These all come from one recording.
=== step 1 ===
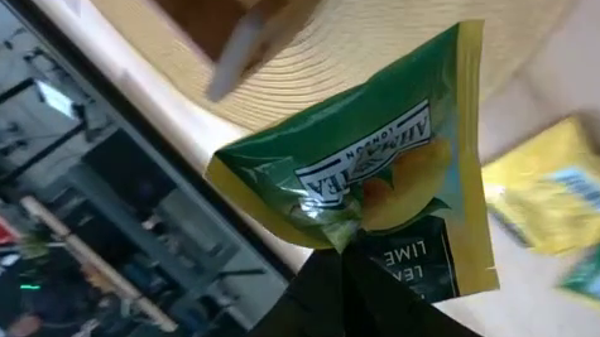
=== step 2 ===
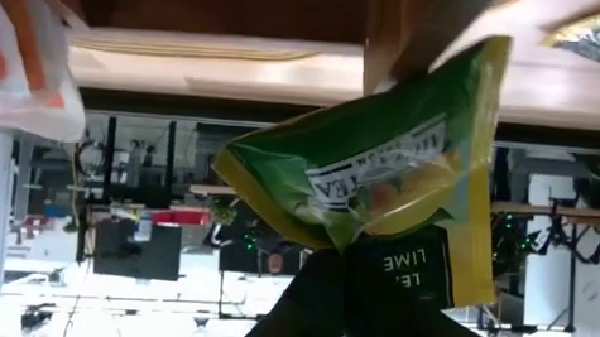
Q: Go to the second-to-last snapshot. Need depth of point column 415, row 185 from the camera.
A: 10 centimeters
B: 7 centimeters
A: A
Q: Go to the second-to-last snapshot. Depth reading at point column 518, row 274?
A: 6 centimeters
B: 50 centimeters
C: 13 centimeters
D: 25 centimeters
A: D
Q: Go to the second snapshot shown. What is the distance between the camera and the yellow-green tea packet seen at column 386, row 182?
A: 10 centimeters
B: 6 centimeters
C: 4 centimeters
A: A
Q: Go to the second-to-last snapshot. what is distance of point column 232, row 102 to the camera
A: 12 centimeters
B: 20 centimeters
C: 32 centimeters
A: C
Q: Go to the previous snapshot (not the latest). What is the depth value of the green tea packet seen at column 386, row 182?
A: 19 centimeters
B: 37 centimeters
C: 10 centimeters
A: C
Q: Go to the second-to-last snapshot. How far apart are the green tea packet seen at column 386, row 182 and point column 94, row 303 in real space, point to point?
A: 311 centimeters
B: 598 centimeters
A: A
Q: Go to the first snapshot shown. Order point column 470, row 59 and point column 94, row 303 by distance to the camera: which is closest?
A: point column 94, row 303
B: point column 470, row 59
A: B
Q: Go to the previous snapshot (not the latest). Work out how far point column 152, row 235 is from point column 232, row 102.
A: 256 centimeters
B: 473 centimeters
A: A
